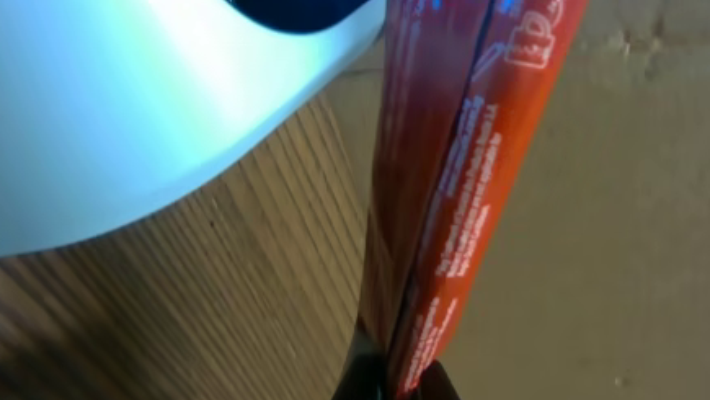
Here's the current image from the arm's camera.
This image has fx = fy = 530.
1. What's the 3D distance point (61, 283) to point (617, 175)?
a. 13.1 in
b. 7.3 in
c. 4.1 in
b
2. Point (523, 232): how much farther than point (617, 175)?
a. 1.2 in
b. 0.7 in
a
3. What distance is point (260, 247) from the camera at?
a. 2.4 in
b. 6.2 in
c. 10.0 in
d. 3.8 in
b
